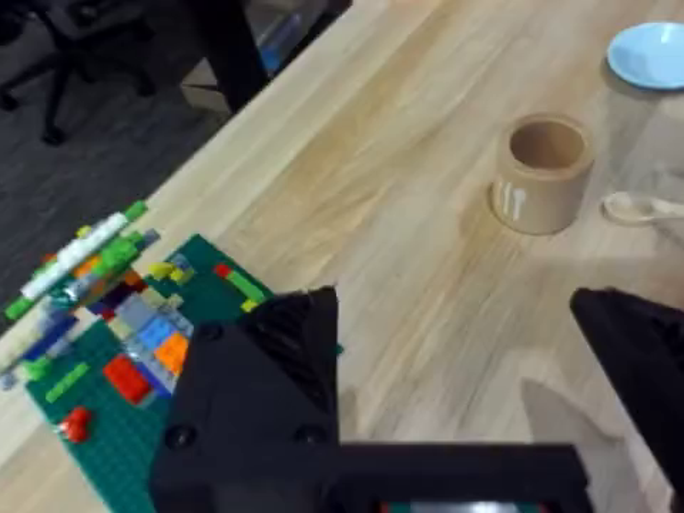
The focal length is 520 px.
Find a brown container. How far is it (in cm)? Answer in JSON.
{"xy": [546, 154], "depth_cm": 35.1}
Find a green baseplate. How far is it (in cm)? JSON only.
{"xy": [111, 456], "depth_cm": 31.8}
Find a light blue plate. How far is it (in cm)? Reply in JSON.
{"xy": [663, 54], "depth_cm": 41.8}
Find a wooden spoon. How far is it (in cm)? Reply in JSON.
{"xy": [631, 208], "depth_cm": 35.0}
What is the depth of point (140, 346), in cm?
27.8
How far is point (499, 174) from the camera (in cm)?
33.7
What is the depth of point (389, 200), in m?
0.396
